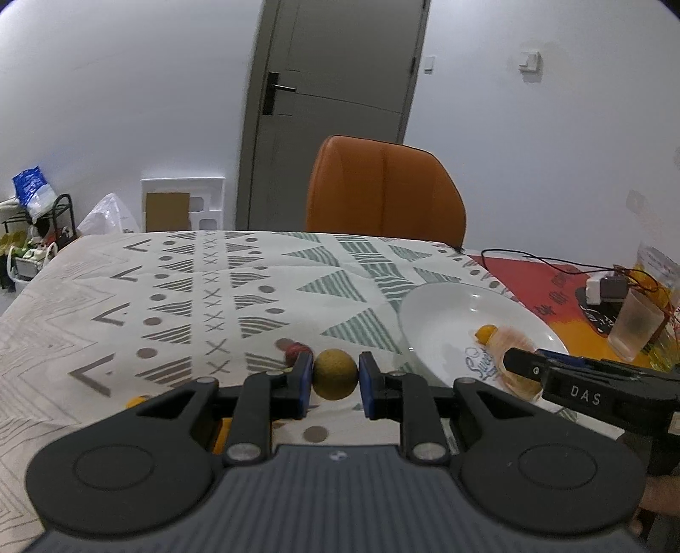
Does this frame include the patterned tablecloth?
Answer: yes
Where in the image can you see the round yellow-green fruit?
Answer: [335, 374]
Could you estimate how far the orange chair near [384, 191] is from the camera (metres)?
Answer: ~0.815 meters
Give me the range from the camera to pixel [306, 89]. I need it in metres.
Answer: ~1.396 meters
